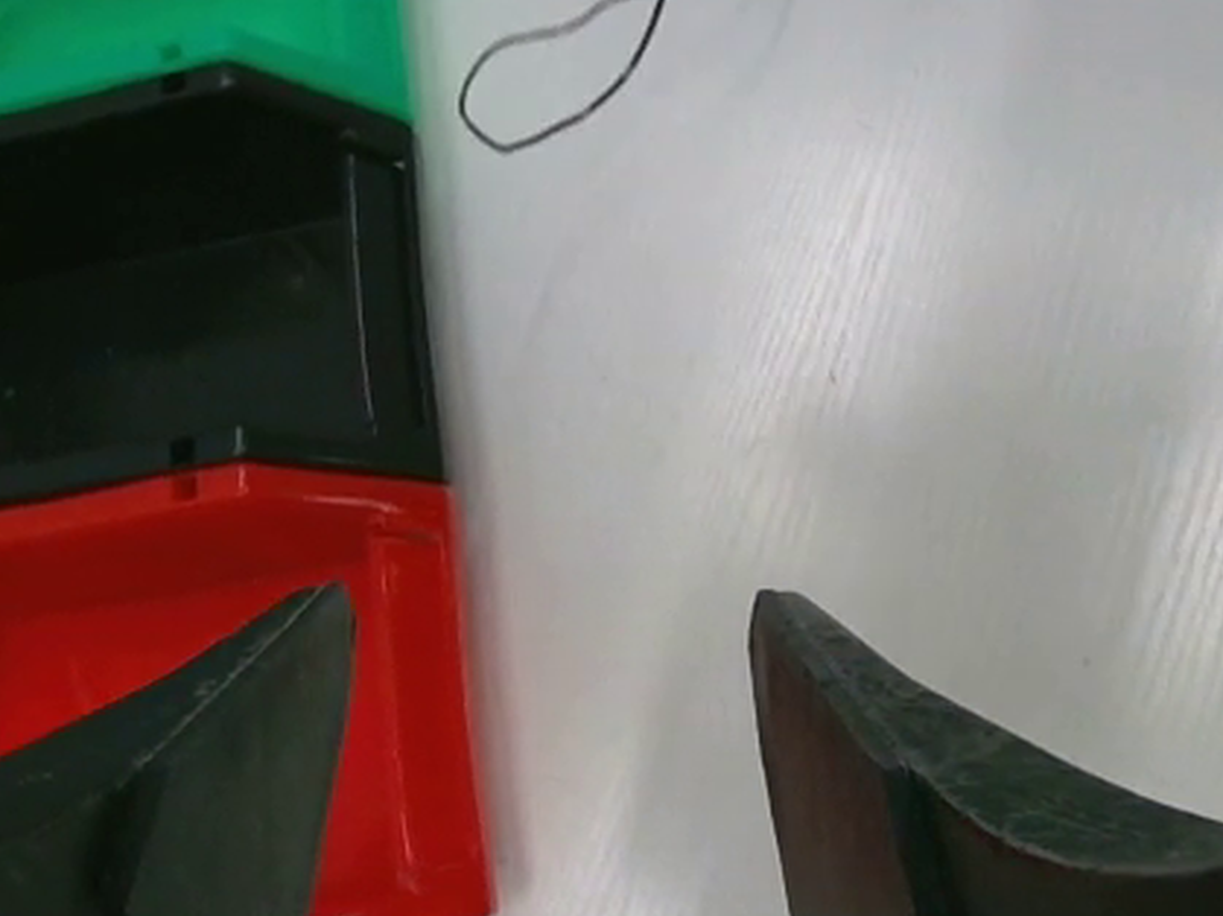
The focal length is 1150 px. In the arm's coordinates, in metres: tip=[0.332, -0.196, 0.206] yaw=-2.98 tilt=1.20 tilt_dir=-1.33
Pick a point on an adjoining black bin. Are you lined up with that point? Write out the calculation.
Adjoining black bin: at (132, 281)
Spot straight below the gripper: (701, 737)
Gap right in the image ~ -0.190 m
Gap up in the image ~ 0.157 m
Image right, in the arm's axes = (cos(yaw), sin(yaw)) = (cos(-2.98), sin(-2.98)) = (-0.987, -0.161)
Image up, in the arm's axes = (-sin(yaw), cos(yaw)) = (0.161, -0.987)
Move = gap right * image right + gap up * image up = -0.190 * (-0.987, -0.161) + 0.157 * (0.161, -0.987) = (0.213, -0.124) m
Goal = tip + move = (0.332, -0.196) + (0.213, -0.124) = (0.545, -0.320) m
Length of the move = sqrt(0.213**2 + (-0.124)**2) = 0.246 m
Lined up (within 0.02 m)? 0.246 >= 0.02, so no
